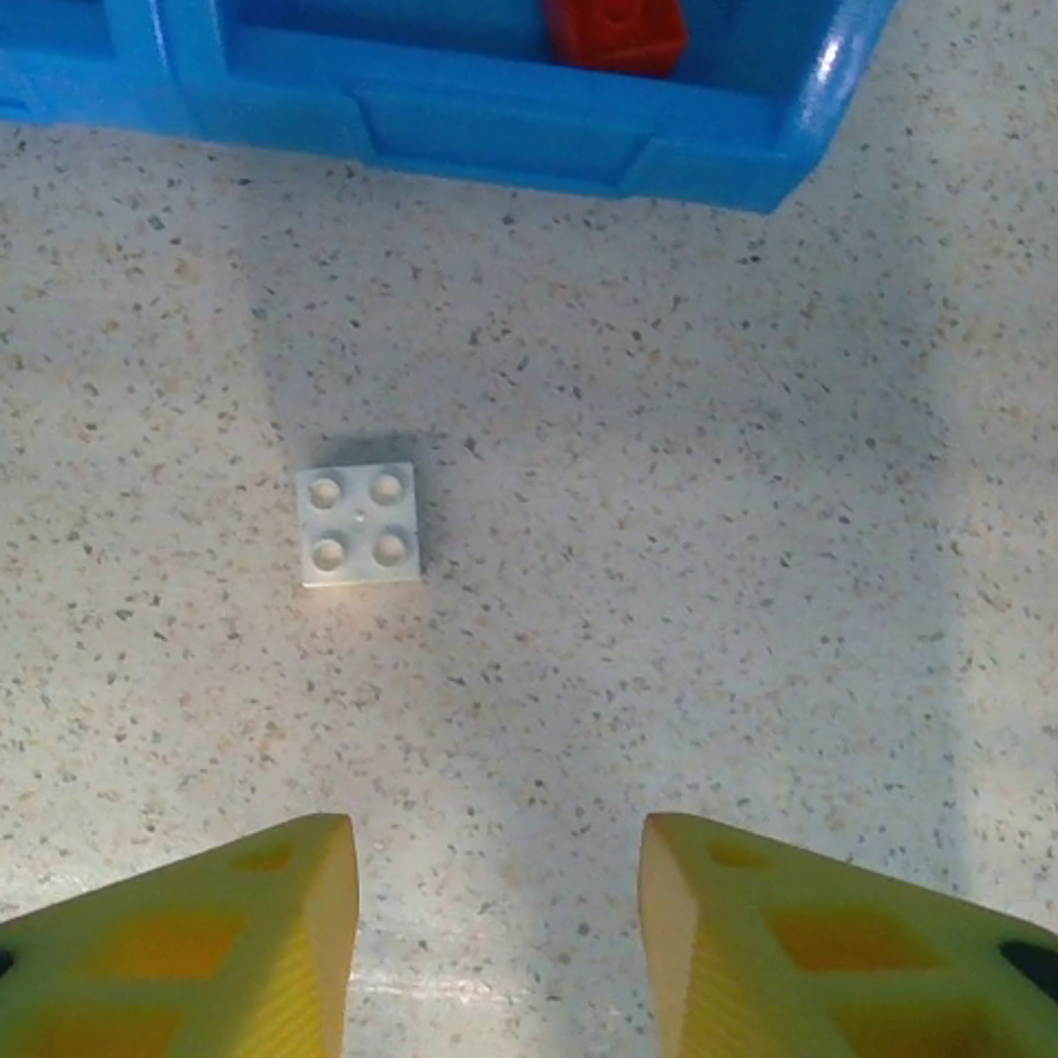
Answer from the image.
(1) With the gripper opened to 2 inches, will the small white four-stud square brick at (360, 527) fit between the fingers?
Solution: yes
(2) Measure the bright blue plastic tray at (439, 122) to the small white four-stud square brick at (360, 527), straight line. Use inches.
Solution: 4.0 inches
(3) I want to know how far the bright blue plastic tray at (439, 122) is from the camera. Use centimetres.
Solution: 20.5 centimetres
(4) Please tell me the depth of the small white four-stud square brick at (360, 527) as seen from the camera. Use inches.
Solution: 9.0 inches
